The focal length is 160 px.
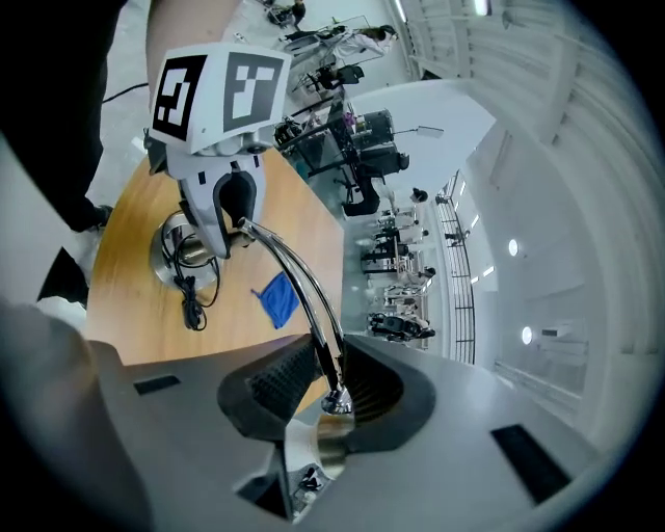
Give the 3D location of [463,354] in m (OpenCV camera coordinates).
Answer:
(4.359, 3.031, 3.741)

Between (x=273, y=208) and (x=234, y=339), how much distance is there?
413 mm

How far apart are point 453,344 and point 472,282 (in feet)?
7.235

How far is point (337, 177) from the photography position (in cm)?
249.2

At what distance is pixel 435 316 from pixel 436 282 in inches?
46.37

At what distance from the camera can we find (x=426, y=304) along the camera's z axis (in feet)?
15.782

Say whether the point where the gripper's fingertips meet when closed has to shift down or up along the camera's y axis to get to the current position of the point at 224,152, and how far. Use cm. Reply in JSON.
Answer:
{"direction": "up", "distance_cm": 14.0}

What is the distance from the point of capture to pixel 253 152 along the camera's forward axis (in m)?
0.116

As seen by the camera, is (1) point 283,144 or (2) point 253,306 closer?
(2) point 253,306

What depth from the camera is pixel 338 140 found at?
128.5cm

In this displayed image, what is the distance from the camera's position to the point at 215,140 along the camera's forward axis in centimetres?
7.1

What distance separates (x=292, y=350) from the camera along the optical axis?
8.1 cm

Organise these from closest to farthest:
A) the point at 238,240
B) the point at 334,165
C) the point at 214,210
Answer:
the point at 214,210 < the point at 238,240 < the point at 334,165

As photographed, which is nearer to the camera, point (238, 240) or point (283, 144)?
point (238, 240)

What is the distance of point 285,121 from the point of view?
59.37 inches

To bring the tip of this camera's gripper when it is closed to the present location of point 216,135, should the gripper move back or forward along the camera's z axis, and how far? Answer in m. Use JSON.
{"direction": "back", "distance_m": 0.037}

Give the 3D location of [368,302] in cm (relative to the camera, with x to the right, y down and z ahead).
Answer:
(90.2, 96.6, 357.4)

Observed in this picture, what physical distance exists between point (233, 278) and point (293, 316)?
0.269m

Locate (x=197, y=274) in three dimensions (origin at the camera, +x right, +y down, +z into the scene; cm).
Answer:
(-26.0, 2.6, 25.6)

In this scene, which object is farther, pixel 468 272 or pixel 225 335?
pixel 468 272

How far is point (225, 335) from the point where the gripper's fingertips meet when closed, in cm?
34.4

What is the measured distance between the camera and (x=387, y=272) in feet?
10.328

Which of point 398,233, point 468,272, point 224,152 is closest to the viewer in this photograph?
point 224,152

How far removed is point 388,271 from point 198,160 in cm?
332.2

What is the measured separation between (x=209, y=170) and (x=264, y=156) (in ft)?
1.543

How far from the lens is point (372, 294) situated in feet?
12.669

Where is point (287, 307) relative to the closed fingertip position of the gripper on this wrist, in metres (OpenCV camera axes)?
(-0.135, 0.098, 0.396)
